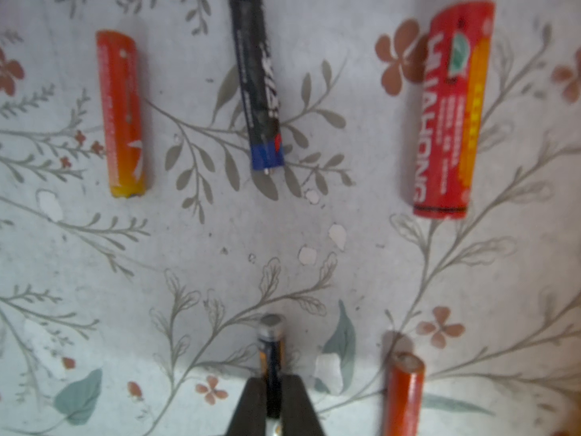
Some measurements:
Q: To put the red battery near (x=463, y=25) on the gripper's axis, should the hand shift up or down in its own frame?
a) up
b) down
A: a
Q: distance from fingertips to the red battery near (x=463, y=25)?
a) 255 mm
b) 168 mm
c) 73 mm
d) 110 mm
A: d
